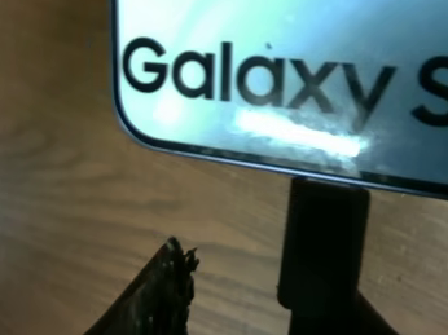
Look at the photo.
the black connector seen at <328, 251> left-right offset from the fingertips	Right 1.4 cm.
Up/down to aim the fingers at the black connector seen at <328, 251> (camera frame)	Up.
